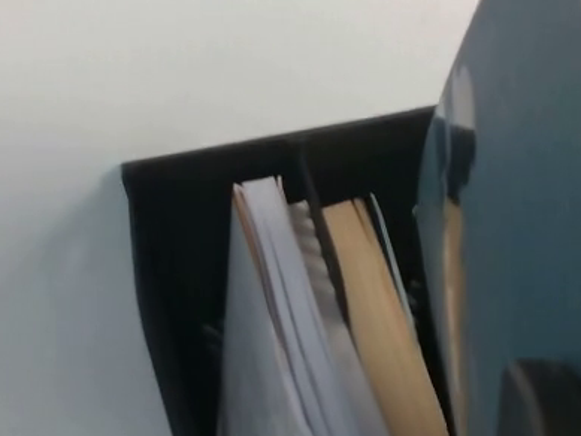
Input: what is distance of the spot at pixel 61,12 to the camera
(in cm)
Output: 35.3 cm
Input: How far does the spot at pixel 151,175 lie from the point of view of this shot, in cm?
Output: 40.6 cm
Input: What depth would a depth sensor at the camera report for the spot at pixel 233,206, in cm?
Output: 41.7 cm
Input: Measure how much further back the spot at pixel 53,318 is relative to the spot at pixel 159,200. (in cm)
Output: 7.9 cm
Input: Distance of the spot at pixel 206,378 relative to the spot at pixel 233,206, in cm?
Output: 13.9 cm
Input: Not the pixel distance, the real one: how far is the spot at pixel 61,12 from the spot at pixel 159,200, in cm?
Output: 10.3 cm
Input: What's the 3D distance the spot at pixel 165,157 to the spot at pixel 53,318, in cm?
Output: 14.8 cm
